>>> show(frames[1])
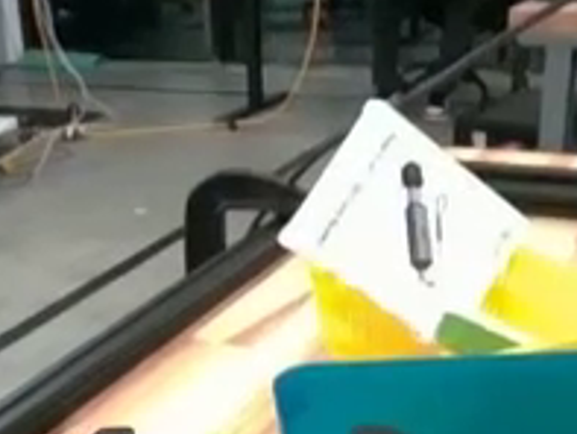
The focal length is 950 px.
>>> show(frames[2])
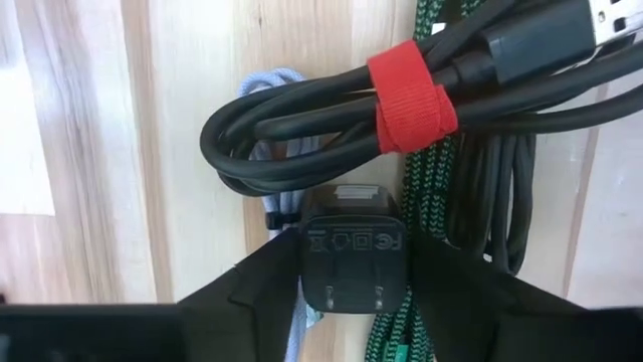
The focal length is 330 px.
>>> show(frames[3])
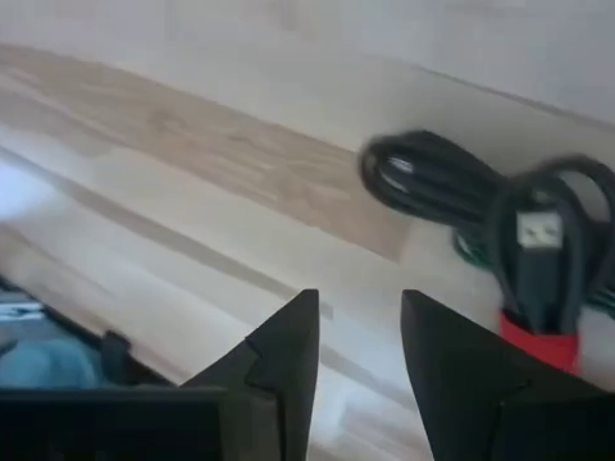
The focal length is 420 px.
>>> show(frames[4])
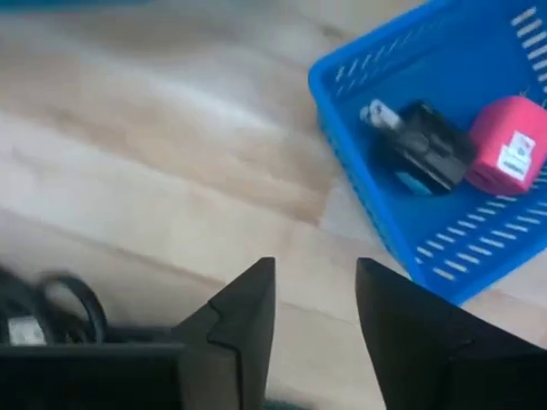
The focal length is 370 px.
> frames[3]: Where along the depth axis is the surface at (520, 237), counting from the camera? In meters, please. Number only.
0.13
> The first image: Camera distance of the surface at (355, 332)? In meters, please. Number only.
0.52
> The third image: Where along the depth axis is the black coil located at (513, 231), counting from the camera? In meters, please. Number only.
0.13
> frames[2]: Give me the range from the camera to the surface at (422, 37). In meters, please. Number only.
0.10
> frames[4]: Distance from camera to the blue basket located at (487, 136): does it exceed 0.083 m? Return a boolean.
true
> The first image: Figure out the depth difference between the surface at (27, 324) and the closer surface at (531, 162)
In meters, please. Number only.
1.66
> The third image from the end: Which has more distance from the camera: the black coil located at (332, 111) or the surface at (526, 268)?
surface at (526, 268)
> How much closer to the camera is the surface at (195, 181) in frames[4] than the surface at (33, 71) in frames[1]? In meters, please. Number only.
5.02
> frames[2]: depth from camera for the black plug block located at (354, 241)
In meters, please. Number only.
0.09
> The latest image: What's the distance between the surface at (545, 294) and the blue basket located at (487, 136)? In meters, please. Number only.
0.11
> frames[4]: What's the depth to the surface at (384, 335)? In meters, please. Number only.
0.08
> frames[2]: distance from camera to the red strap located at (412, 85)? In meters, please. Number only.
0.08
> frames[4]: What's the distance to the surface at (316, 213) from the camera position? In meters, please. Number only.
0.20
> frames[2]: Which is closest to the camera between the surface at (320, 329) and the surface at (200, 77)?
surface at (200, 77)
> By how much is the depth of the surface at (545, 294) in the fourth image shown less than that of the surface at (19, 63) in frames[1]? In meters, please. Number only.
4.94
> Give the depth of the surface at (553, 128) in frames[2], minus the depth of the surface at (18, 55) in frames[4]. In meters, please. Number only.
-0.10
